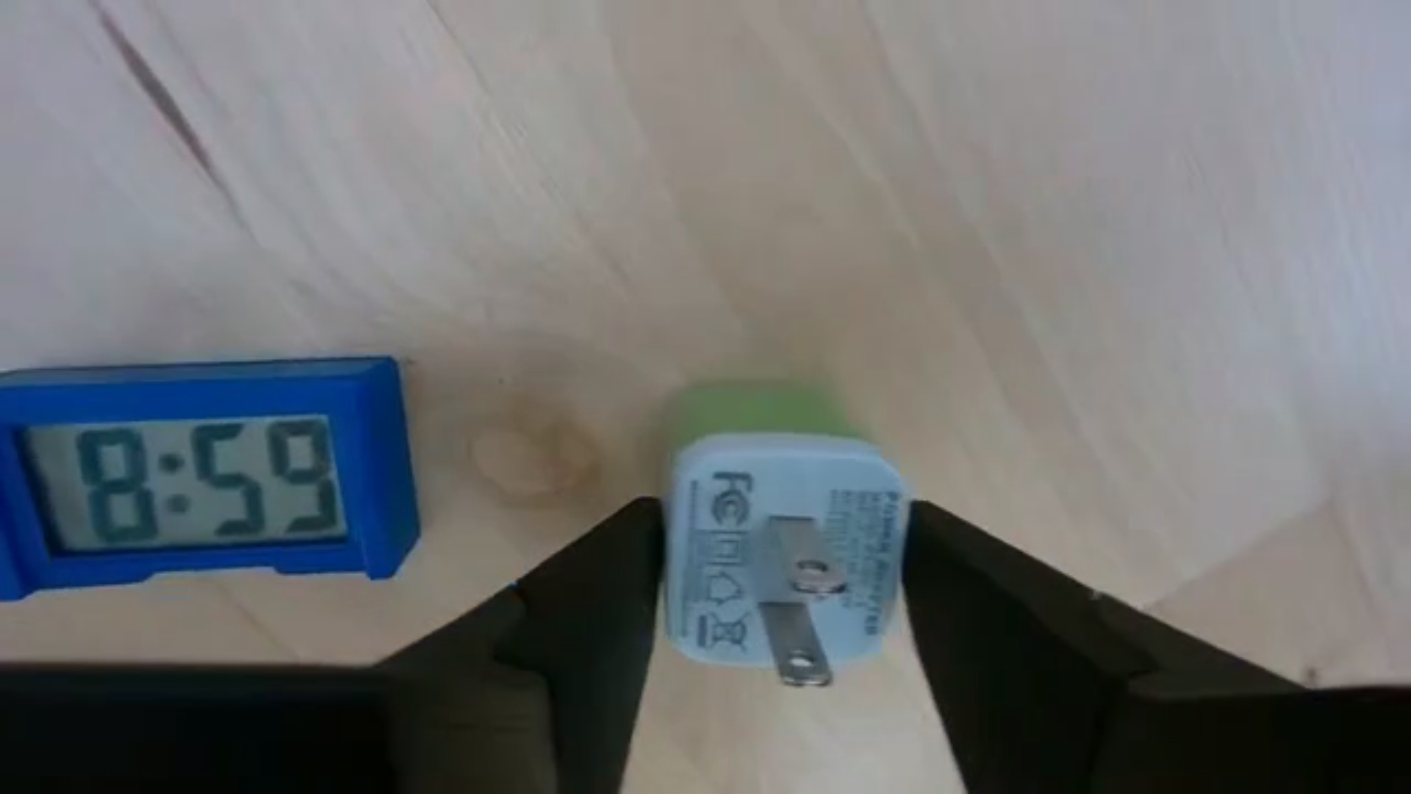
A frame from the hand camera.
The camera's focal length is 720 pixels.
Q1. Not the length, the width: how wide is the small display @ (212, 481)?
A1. 2.0 centimetres

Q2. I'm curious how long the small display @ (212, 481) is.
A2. 4.4 centimetres

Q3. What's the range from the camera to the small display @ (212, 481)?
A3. 10.8 centimetres

